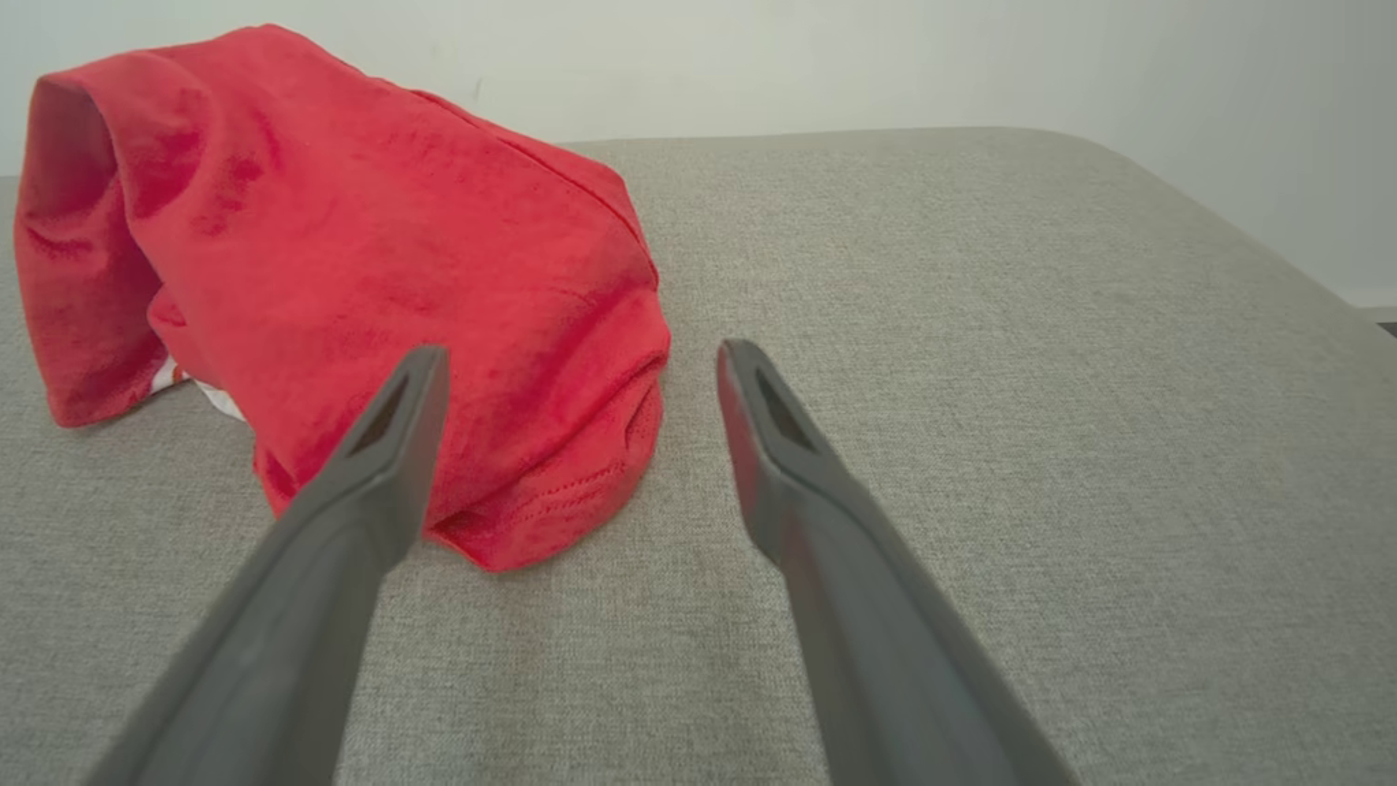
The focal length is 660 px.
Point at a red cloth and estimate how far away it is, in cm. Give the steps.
Pixel: (286, 223)
Edges: (25, 166), (658, 424)
Apparent span = sqrt((658 - 25)**2 + (424 - 166)**2) = 684 px
Physical span ~ 21.8 cm
Distance = focal length * physical span / apparent span = 660 * 21.8 / 684 = 21.0 cm
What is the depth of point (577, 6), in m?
0.566
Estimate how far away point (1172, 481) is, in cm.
20.2
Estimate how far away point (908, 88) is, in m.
0.595
